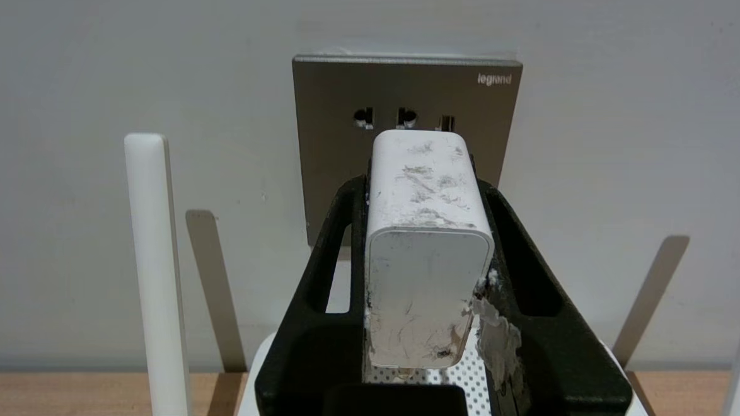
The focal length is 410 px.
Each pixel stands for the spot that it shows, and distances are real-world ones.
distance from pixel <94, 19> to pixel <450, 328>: 0.159m
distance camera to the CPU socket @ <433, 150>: CPU socket not visible
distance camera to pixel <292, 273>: 0.210m
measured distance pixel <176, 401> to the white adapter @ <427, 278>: 0.123m
